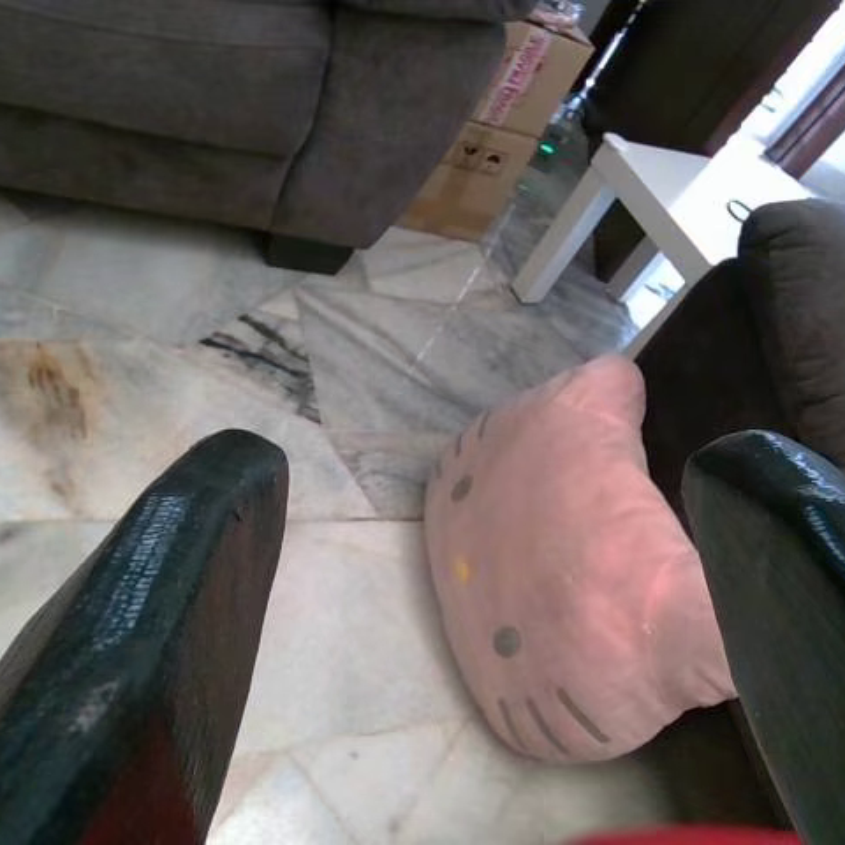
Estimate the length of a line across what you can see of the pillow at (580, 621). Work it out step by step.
Actual size: about 39.8 cm
Edge pixels: (512, 404), (622, 753)
Apparent size = sqrt((622 - 512)^2 + (753 - 404)^2) = 366 px
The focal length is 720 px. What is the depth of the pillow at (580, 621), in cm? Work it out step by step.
Depth = focal length * actual size / apparent size = 720 * 39.8 / 366 = 78.3 cm
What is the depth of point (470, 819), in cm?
77.1
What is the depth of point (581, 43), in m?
1.102
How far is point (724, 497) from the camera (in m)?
0.090
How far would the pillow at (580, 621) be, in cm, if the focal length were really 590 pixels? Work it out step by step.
Depth = focal length * actual size / apparent size = 590 * 39.8 / 366 = 64.2 cm
